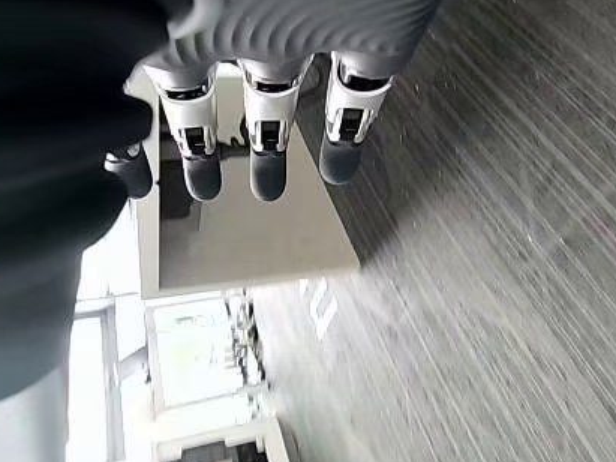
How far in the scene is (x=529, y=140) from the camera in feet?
2.315

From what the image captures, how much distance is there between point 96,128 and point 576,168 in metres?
0.693

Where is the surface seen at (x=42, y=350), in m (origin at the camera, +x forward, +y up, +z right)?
(0.082, -0.022, -0.049)

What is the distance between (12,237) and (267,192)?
15.3 centimetres

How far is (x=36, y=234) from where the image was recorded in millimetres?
62

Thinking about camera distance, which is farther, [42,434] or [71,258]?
[42,434]

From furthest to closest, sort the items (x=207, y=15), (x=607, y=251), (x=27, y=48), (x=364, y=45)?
(x=607, y=251) → (x=364, y=45) → (x=207, y=15) → (x=27, y=48)

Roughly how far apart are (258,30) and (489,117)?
733 mm

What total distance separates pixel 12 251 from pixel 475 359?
896mm

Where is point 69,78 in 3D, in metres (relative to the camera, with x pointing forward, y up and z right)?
(0.058, 0.020, -0.031)

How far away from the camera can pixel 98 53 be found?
60mm

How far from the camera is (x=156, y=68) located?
0.115 meters

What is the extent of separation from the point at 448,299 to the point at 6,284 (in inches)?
35.47

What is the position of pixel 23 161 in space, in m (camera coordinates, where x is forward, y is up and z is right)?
(0.056, 0.009, -0.036)

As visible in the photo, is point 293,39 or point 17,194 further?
point 293,39

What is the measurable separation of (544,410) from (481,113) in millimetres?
449

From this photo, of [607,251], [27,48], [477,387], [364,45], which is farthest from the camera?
[477,387]

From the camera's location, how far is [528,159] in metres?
0.710

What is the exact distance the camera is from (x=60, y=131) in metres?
0.059

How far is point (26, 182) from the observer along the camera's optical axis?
2.30 inches

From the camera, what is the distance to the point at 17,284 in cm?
6.4

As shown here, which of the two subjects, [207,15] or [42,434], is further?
[42,434]

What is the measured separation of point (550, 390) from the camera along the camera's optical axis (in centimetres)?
73.3
